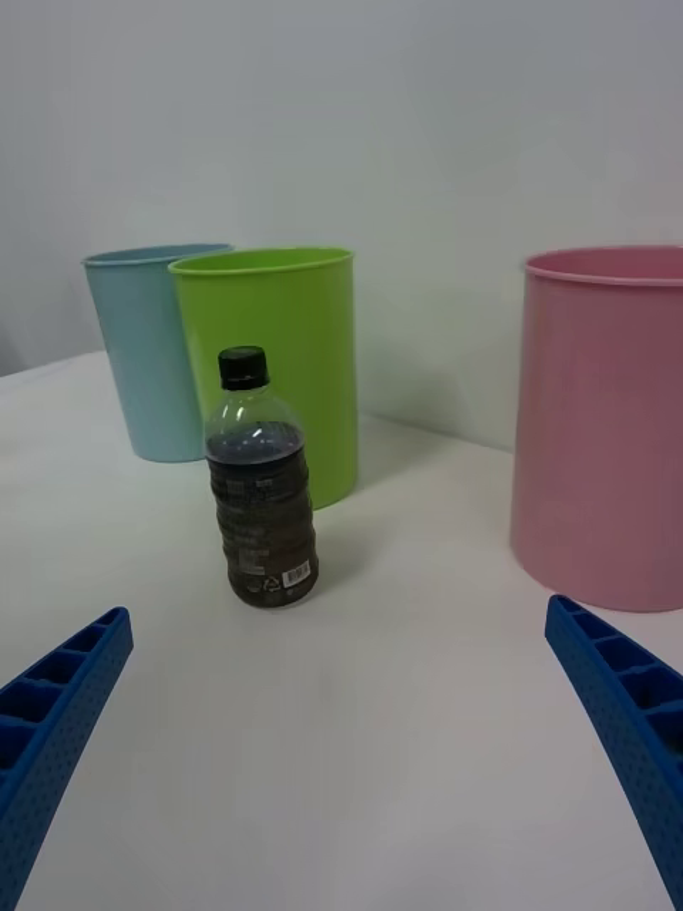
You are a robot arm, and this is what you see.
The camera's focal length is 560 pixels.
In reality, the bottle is 2.5 inches wide.
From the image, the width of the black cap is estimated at 1.2 inches.
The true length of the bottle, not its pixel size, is 7.3 inches.
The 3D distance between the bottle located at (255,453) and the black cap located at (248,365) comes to 2.2 inches.
